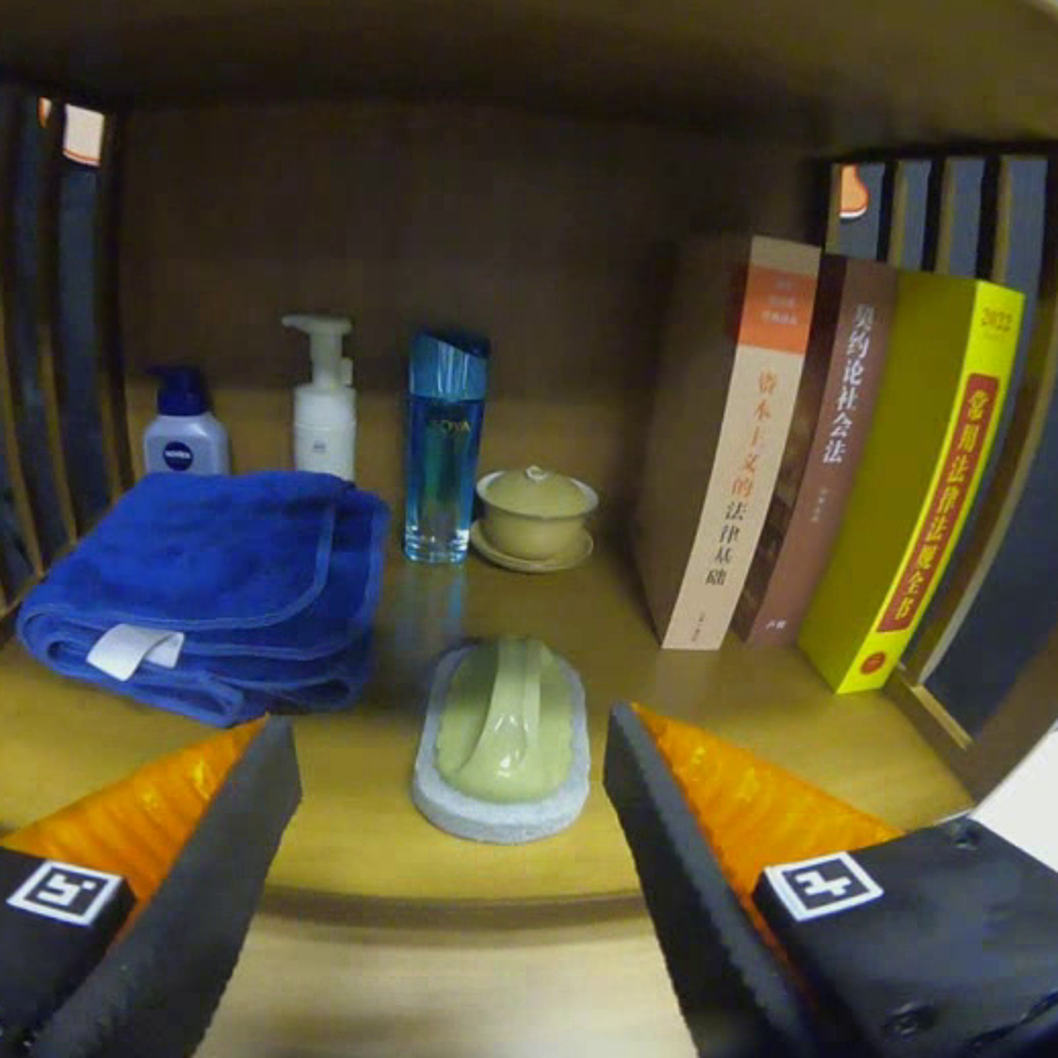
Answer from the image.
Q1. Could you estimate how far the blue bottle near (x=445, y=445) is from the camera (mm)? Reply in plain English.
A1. From the lens, the blue bottle near (x=445, y=445) is about 447 millimetres away.

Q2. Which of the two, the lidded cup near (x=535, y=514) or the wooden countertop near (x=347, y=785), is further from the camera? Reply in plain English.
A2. Of the lidded cup near (x=535, y=514) and the wooden countertop near (x=347, y=785), the one with the larger depth is the lidded cup.

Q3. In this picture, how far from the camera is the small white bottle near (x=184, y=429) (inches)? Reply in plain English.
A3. Measured from the camera, the small white bottle near (x=184, y=429) is 17.9 inches away.

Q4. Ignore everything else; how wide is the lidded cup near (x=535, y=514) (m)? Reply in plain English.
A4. For the lidded cup near (x=535, y=514), the width is 0.080 metres.

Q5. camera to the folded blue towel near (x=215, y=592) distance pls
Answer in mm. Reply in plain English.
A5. The folded blue towel near (x=215, y=592) lies at roughly 314 millimetres from the camera.

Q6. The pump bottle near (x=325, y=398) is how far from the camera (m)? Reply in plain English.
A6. The z-distance from the camera to the pump bottle near (x=325, y=398) is 0.453 metres.

